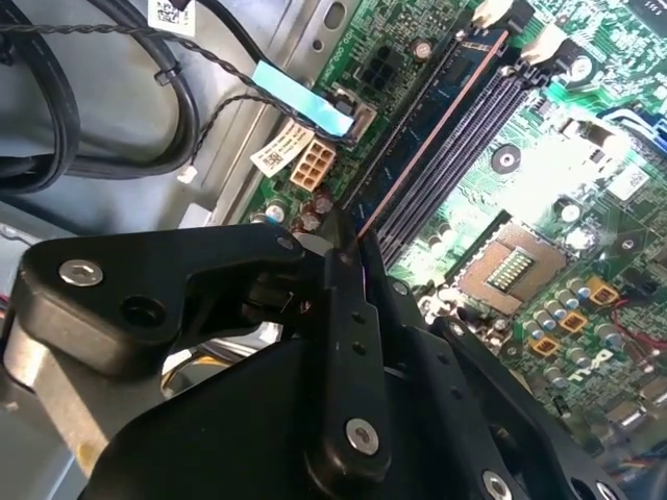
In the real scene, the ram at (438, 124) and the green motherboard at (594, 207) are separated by 0.087 meters, point to point.
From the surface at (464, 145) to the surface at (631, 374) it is 0.173 meters.
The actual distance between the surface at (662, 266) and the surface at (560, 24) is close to 0.124 meters.
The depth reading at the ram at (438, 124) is 0.144 meters.
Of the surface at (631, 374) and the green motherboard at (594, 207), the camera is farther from the surface at (631, 374).
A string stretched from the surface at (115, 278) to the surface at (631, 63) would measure 0.181 meters.
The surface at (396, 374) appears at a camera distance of 0.090 meters.
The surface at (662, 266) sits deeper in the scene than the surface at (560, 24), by 0.048 meters.
